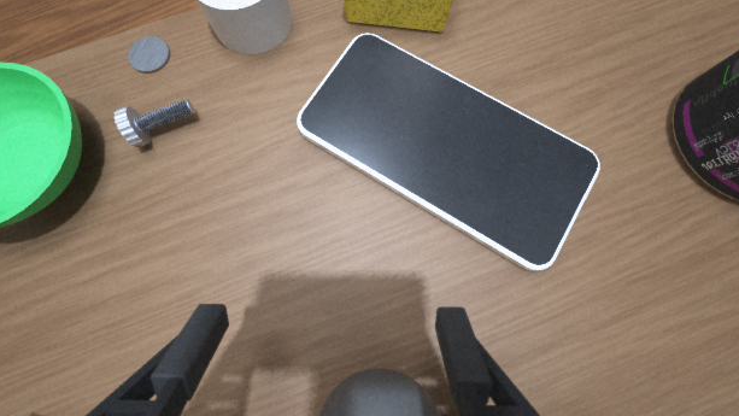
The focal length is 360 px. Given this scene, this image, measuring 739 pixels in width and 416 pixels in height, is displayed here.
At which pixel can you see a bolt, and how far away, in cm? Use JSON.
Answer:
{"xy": [141, 124], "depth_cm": 17.3}

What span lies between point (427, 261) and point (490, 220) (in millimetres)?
35

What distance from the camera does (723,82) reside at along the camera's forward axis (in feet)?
0.522

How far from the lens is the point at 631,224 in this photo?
176 millimetres

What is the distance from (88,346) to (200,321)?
10.6cm

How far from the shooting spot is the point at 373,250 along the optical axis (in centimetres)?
17.1

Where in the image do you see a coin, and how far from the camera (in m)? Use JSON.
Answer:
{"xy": [148, 54], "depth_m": 0.193}

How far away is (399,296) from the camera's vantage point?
0.166 m

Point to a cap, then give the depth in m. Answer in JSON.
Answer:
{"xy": [247, 18], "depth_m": 0.172}

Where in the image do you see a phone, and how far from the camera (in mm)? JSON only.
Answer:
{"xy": [451, 150], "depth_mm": 175}

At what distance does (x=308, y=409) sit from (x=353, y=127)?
0.131 metres

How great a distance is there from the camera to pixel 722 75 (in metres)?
0.162

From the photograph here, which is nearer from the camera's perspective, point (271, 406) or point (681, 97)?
point (271, 406)

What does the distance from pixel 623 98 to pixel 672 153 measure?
1.45 inches

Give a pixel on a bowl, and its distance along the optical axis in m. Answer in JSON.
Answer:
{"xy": [22, 144], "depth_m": 0.178}

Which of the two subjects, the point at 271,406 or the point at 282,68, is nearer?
the point at 271,406

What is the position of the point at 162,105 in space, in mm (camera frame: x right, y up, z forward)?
(-110, 55, 188)

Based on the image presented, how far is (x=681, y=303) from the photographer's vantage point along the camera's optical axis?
167mm

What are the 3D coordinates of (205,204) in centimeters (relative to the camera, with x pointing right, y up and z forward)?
(-8.1, 0.2, 17.6)

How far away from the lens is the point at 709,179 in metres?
0.174

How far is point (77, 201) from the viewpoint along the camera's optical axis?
17.6 centimetres
